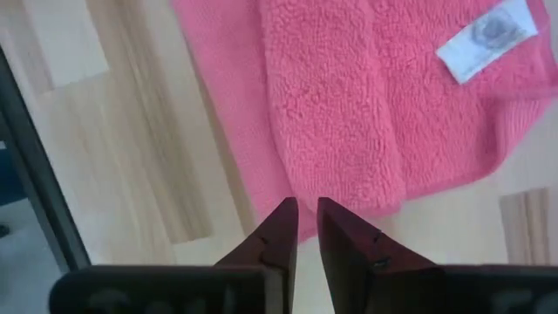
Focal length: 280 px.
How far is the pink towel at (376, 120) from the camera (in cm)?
13.7
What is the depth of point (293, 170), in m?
0.144
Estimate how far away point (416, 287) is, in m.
0.043
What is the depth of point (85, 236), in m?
0.165
